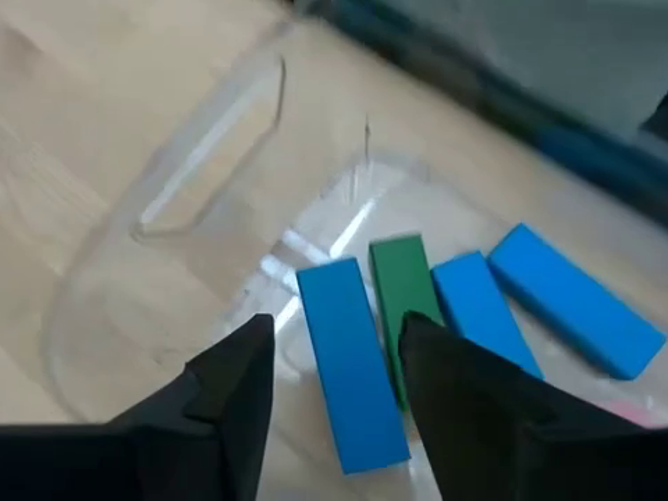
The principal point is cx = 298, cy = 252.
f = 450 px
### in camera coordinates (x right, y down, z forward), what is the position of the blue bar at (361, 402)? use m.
(0.025, 0.063, 0.190)

